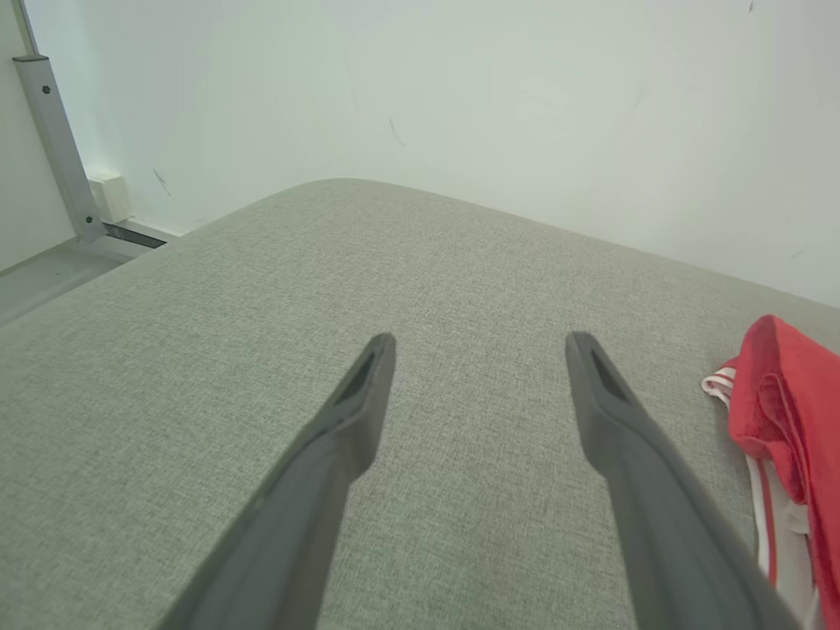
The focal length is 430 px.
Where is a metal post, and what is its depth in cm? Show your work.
Location: (47, 132)
Endpoints: (30, 55), (90, 241)
Span in the image = √((90 − 30)² + (241 − 55)²) = 195 px
Real span ≈ 29.1 cm
Depth = focal length × real span / span in the image = 430 × 29.1 / 195 = 64.2 cm
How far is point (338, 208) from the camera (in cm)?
40.4
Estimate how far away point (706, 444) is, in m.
0.22
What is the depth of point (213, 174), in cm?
72.9
